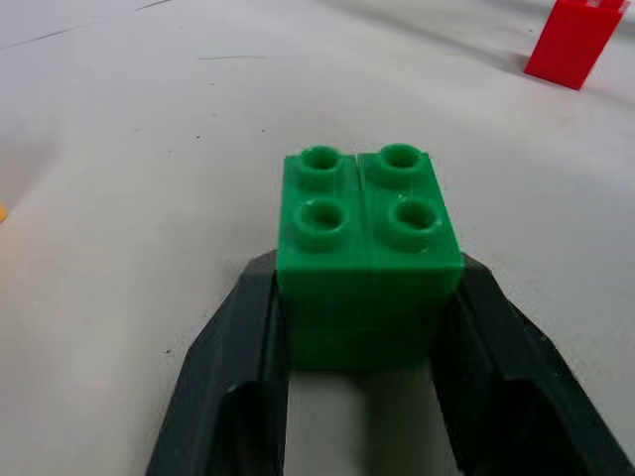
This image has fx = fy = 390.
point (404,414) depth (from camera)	3 inches.
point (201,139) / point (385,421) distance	5 inches.
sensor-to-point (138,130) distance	6 inches.
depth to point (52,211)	5 inches.
